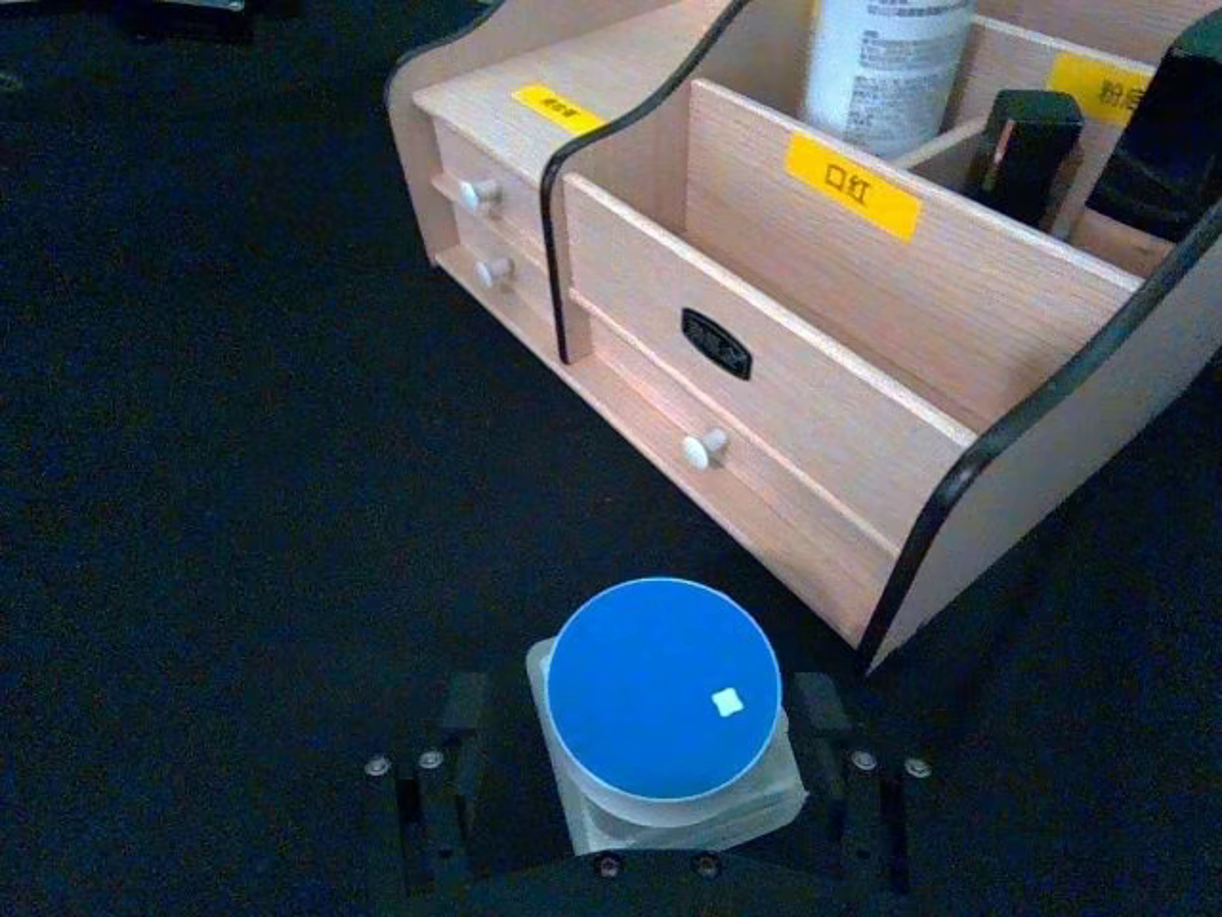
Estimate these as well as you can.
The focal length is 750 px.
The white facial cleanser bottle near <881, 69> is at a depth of 21.8 cm.
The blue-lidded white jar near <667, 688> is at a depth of 17.0 cm.
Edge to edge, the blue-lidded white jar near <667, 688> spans 5.2 cm.
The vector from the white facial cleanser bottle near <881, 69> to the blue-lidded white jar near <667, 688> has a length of 18.5 cm.
